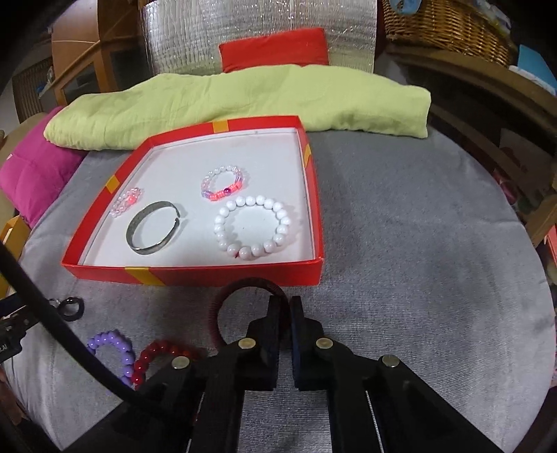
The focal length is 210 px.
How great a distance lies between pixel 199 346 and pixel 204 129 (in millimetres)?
315

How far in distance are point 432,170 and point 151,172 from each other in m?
0.416

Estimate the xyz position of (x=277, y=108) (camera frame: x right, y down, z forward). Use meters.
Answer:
(-0.008, -0.229, 0.305)

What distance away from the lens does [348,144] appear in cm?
28.5

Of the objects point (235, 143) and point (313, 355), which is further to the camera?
point (235, 143)

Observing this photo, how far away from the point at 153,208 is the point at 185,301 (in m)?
0.120

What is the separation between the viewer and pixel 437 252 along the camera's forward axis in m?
0.161

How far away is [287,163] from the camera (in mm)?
238

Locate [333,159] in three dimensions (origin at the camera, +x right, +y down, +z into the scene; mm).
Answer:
(65, -110, 254)

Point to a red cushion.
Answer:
(275, 49)

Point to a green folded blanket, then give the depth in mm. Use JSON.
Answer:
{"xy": [243, 100], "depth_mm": 303}

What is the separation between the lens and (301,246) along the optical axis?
0.535 feet

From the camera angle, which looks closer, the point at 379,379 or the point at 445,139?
the point at 379,379

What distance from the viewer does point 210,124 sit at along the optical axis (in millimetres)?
289

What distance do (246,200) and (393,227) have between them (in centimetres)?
13.8

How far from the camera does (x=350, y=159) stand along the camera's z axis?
0.838ft

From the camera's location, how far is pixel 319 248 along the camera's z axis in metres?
0.128

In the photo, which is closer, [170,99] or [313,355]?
[313,355]

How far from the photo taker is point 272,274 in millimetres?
132
